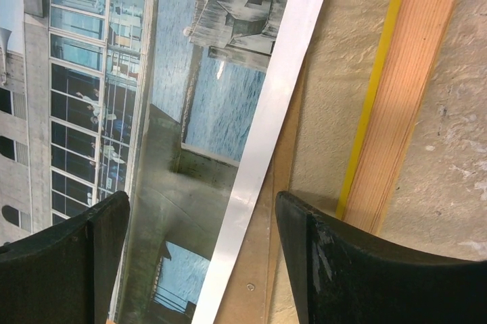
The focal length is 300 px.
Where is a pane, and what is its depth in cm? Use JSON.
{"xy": [74, 50], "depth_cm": 16.2}
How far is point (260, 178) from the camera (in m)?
0.150
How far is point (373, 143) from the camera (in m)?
0.128
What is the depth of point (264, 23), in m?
0.126
